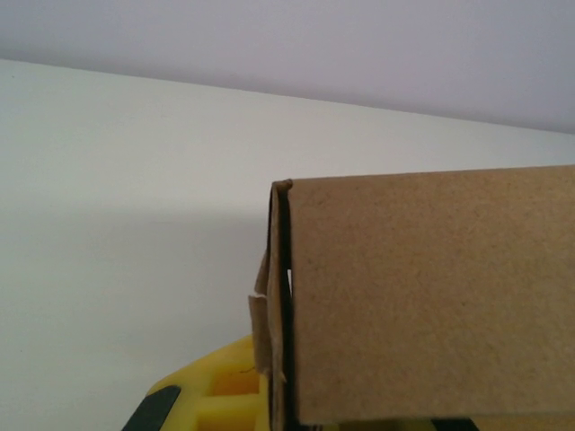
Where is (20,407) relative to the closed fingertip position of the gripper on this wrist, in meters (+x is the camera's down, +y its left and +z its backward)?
(0.077, 0.156, -0.111)

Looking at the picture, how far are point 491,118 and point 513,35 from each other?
15.6 centimetres

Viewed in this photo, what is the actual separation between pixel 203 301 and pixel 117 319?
0.063 metres

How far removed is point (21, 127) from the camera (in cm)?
36.3

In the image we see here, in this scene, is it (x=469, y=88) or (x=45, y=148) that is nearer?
(x=45, y=148)

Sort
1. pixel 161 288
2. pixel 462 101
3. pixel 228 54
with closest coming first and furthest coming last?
pixel 161 288 → pixel 228 54 → pixel 462 101

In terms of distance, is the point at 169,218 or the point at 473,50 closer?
the point at 169,218

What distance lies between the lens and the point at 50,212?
11.85 inches

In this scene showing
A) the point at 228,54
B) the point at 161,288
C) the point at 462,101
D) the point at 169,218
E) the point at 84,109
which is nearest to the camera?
the point at 161,288

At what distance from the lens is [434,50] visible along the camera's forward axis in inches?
22.24

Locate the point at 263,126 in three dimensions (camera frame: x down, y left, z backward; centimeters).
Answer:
(-12.1, 2.8, -47.6)

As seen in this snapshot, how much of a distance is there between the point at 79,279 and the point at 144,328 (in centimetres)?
6.5

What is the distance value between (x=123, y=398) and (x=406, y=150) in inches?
18.43

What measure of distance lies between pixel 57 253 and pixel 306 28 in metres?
0.454

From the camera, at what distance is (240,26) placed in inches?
20.43

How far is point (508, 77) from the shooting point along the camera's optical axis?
1.991 feet

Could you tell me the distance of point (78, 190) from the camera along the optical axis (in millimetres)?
324

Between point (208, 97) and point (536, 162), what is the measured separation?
0.562 m

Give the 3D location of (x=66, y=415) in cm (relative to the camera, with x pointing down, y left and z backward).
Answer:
(11.8, 12.9, -20.6)

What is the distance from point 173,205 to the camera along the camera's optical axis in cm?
34.0

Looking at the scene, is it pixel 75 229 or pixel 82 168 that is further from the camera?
pixel 82 168

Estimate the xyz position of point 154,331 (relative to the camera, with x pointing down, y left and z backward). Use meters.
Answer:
(0.084, 0.093, -0.252)

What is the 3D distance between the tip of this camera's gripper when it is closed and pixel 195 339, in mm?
184

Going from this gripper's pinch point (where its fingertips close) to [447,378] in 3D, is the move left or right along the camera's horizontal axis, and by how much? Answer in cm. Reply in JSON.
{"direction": "right", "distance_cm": 2.3}

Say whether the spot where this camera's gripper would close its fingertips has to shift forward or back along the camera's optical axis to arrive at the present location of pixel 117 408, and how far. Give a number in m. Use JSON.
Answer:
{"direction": "forward", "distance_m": 0.122}

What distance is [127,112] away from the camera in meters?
0.424

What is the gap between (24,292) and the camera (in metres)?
0.249
